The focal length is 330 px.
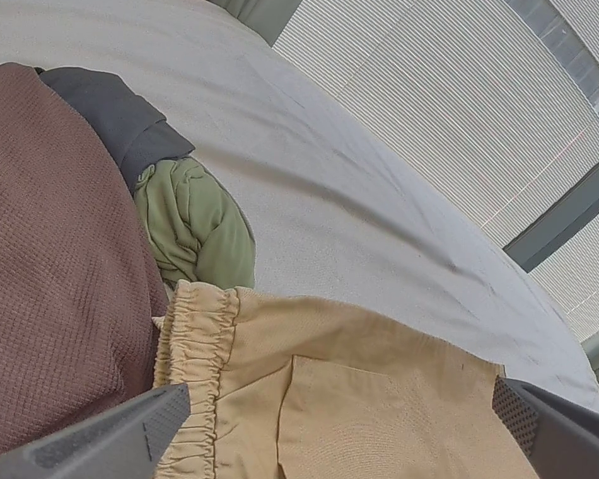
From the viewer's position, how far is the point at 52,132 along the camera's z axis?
17.3 centimetres

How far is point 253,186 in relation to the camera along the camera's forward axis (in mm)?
376

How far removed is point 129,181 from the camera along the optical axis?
0.715 ft

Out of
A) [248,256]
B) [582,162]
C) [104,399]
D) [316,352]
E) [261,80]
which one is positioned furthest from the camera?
[582,162]

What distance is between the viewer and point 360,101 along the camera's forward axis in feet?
3.687

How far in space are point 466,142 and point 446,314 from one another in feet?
3.017

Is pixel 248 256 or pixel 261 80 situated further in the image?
pixel 261 80

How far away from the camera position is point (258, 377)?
178 mm

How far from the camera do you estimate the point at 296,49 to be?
1070mm

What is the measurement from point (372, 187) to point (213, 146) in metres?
0.333

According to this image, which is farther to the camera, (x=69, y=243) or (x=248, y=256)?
(x=248, y=256)

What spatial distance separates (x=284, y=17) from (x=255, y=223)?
930 millimetres

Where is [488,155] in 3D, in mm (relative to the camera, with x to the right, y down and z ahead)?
(735, -325, 1126)

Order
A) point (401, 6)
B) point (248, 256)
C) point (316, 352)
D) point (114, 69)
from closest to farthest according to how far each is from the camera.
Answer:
point (316, 352), point (248, 256), point (114, 69), point (401, 6)

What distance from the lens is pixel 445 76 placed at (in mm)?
1013

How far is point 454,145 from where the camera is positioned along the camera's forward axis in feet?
3.719

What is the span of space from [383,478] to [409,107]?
1.171 m

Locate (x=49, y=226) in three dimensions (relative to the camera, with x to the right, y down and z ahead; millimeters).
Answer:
(-129, -5, 148)

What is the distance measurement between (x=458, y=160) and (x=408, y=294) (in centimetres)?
94.9

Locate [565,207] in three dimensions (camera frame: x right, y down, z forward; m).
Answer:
(1.126, -0.126, 1.115)

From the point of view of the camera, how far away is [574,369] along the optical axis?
738 millimetres

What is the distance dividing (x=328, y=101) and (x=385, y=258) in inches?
25.62

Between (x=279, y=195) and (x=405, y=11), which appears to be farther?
(x=405, y=11)
